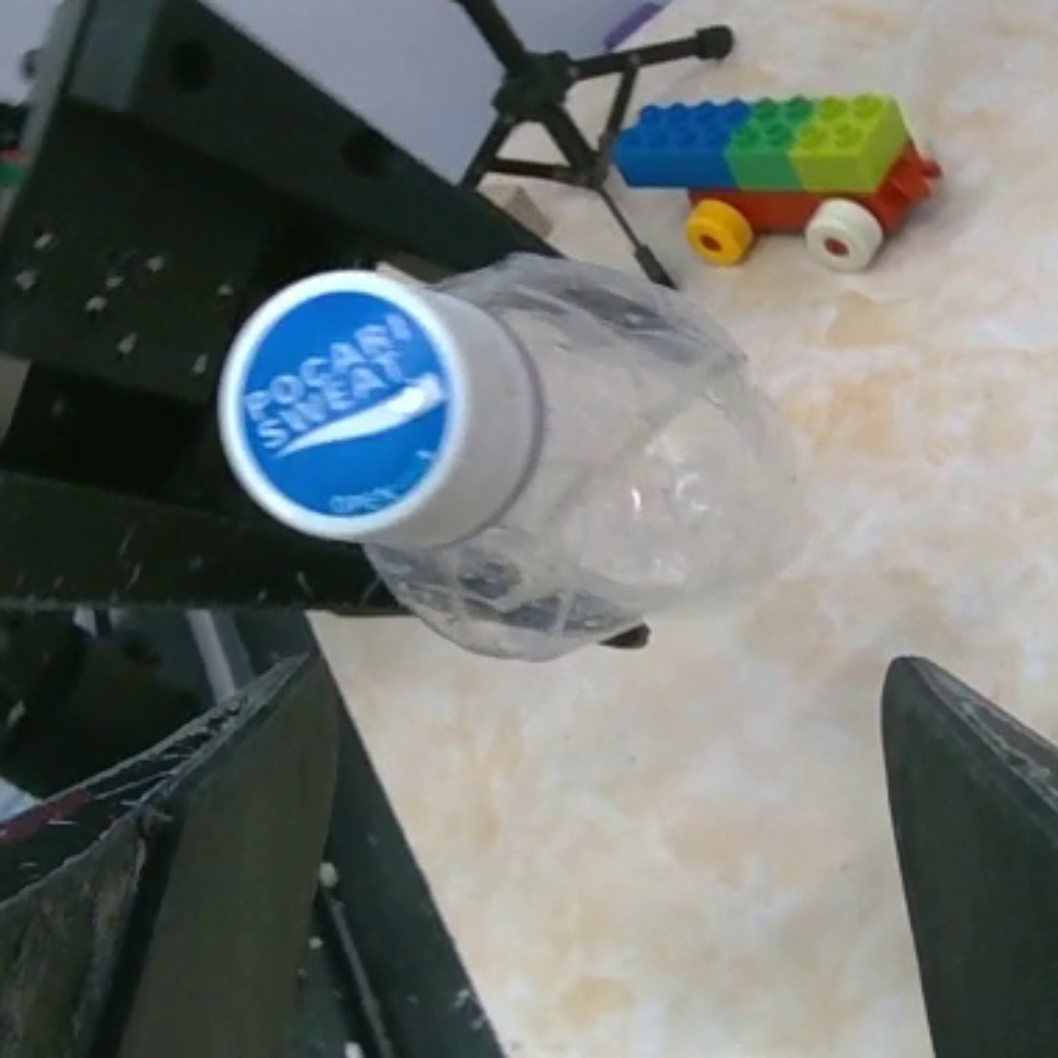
Which one is more distant from the lens: the cap or the toy brick car?
=> the toy brick car
open gripper how much for the cap? Report lengths in centimetres.
=> approximately 3.5 centimetres
The cap located at (377, 388) and the toy brick car located at (794, 165): distance? Report lengths in centimetres.
=> approximately 36.4 centimetres
